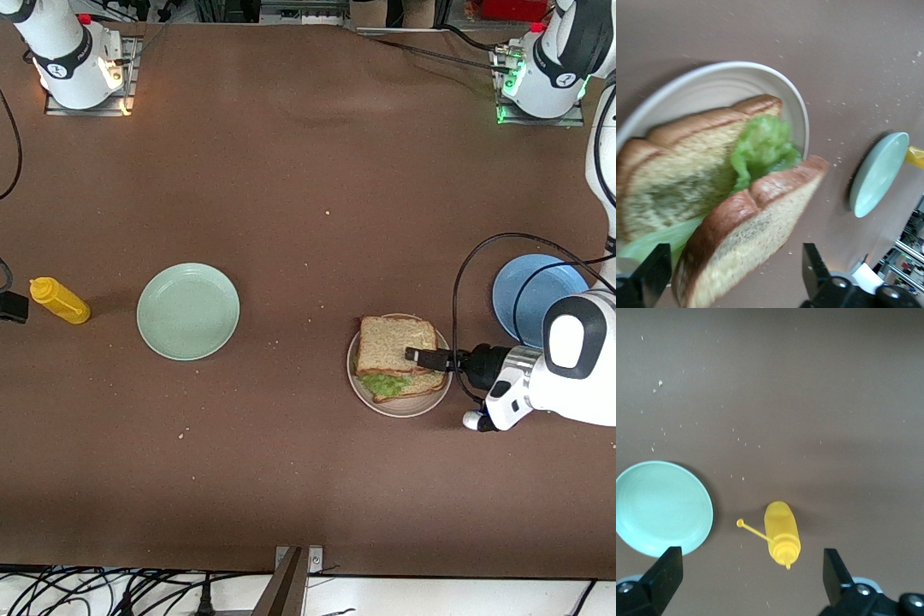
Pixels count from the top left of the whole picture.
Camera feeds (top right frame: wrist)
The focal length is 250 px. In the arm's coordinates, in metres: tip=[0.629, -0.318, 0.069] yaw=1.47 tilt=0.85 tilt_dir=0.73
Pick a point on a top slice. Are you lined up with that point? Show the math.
Top slice: pixel (750, 237)
Spot straight below the gripper: (737, 250)
Error right in the image ≈ 0.008 m
Error up in the image ≈ 0.013 m
Image right, in the arm's axes = (cos(yaw), sin(yaw)) = (cos(1.47), sin(1.47)) = (0.101, 0.995)
Image up, in the arm's axes = (-sin(yaw), cos(yaw)) = (-0.995, 0.101)
Move = error right × image right + error up × image up = 0.008 × (0.101, 0.995) + 0.013 × (-0.995, 0.101) = (-0.012, 0.009) m
Goal = tip + move = (0.629, -0.318) + (-0.012, 0.009) = (0.617, -0.309) m
Length of the move = √((-0.012)² + 0.009²) = 0.015 m
Lined up (within 0.02 m)? 0.015 < 0.02, so yes
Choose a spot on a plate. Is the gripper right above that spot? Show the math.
Plate: pixel (706, 79)
Spot straight below the gripper: (737, 250)
Error right in the image ≈ 0.029 m (as if seen from straight overhead; perspective puts the point's pixel left of the landing spot)
Error up in the image ≈ 0.092 m
Image right, in the arm's axes = (cos(yaw), sin(yaw)) = (cos(1.47), sin(1.47)) = (0.101, 0.995)
Image up, in the arm's axes = (-sin(yaw), cos(yaw)) = (-0.995, 0.101)
Move = error right × image right + error up × image up = 0.029 × (0.101, 0.995) + 0.092 × (-0.995, 0.101) = (-0.089, 0.038) m
Goal = tip + move = (0.629, -0.318) + (-0.089, 0.038) = (0.540, -0.280) m
Length of the move = √((-0.089)² + 0.038²) = 0.097 m
Lined up (within 0.02 m)? 0.097 ≥ 0.02, so no
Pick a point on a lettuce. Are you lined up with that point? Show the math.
Lettuce: pixel (764, 147)
Spot straight below the gripper: (737, 250)
Error right in the image ≈ 0.060 m
Error up in the image ≈ 0.036 m
Image right, in the arm's axes = (cos(yaw), sin(yaw)) = (cos(1.47), sin(1.47)) = (0.101, 0.995)
Image up, in the arm's axes = (-sin(yaw), cos(yaw)) = (-0.995, 0.101)
Move = error right × image right + error up × image up = 0.060 × (0.101, 0.995) + 0.036 × (-0.995, 0.101) = (-0.030, 0.063) m
Goal = tip + move = (0.629, -0.318) + (-0.030, 0.063) = (0.599, -0.255) m
Length of the move = √((-0.030)² + 0.063²) = 0.070 m
Lined up (within 0.02 m)? 0.070 ≥ 0.02, so no
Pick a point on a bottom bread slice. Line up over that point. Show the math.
Bottom bread slice: pixel (674, 174)
Spot straight below the gripper: (737, 250)
Error right in the image ≈ -0.012 m
Error up in the image ≈ 0.044 m
Image right, in the arm's axes = (cos(yaw), sin(yaw)) = (cos(1.47), sin(1.47)) = (0.101, 0.995)
Image up, in the arm's axes = (-sin(yaw), cos(yaw)) = (-0.995, 0.101)
Move = error right × image right + error up × image up = -0.012 × (0.101, 0.995) + 0.044 × (-0.995, 0.101) = (-0.045, -0.007) m
Goal = tip + move = (0.629, -0.318) + (-0.045, -0.007) = (0.584, -0.325) m
Length of the move = √((-0.045)² + (-0.007)²) = 0.046 m
Lined up before the move (within 0.02 m)? 0.046 ≥ 0.02, so no
